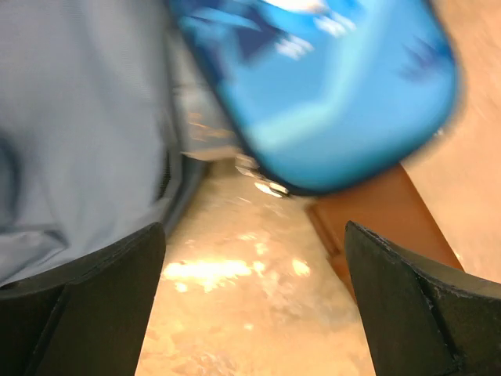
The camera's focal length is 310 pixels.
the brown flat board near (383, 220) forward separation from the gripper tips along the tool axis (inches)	1.9
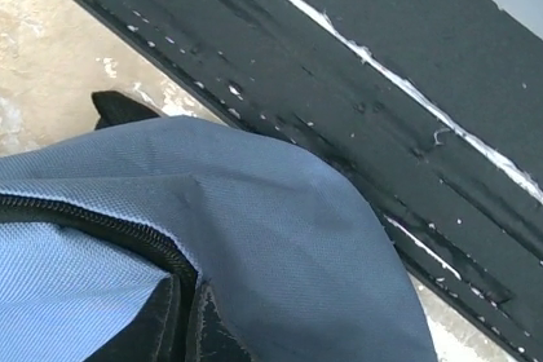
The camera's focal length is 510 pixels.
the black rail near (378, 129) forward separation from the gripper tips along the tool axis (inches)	4.2
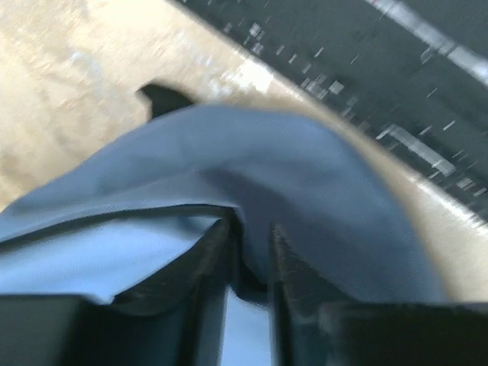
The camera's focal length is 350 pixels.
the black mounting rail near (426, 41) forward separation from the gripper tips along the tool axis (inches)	3.7
